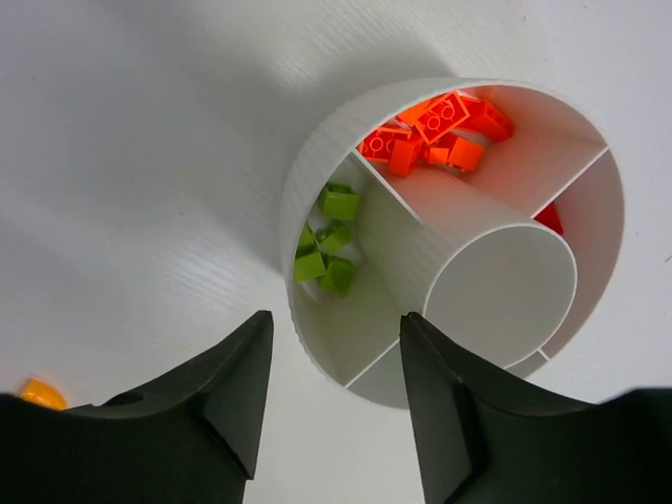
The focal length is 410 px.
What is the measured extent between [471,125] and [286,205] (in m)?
0.101

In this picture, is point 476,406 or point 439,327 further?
point 439,327

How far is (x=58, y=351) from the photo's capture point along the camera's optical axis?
9.54 inches

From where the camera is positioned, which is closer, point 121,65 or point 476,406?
point 476,406

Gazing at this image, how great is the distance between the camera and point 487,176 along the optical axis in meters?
0.203

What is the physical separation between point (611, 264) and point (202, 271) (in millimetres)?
214

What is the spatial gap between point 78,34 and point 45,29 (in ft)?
0.041

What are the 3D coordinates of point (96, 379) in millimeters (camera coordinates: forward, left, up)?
(255, 155, -76)

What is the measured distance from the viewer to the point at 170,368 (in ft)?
0.864

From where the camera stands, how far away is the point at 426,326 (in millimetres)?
123

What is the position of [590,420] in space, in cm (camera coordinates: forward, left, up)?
(4.3, -2.6, -1.7)

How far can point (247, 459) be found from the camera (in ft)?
0.363

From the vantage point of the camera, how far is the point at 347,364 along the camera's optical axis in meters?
0.186

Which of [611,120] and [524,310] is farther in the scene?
[611,120]

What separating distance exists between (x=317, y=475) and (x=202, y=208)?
237 millimetres

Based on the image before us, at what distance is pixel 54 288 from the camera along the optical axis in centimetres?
22.7

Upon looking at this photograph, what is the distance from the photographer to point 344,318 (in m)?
0.210
